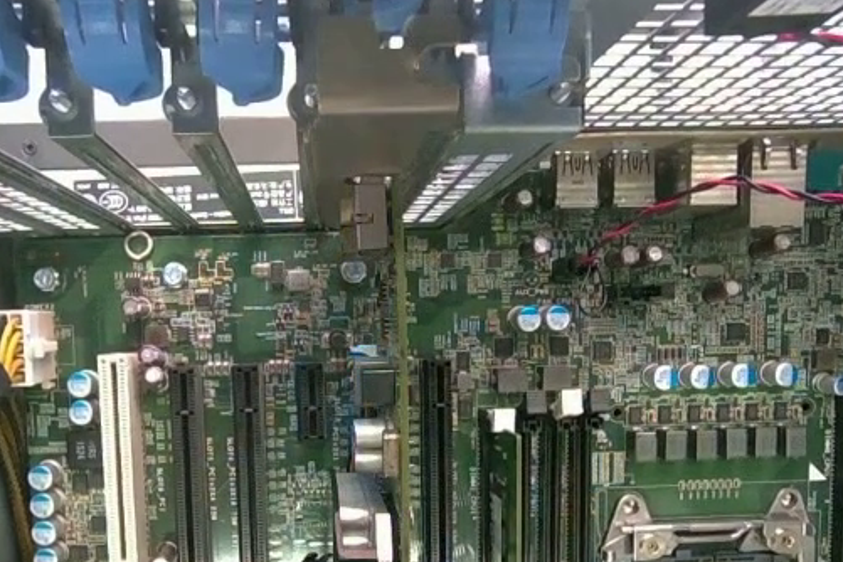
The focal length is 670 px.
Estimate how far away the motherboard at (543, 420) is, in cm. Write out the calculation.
True size ≈ 26.6 cm
Endpoints: (57, 369), (835, 451)
Apparent size = √((835 - 57)² + (451 - 369)²) = 782 px
Depth = focal length × true size / apparent size = 670 × 26.6 / 782 = 22.8 cm
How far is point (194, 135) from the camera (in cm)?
11.1
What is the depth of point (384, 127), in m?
0.111
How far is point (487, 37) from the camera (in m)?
0.098
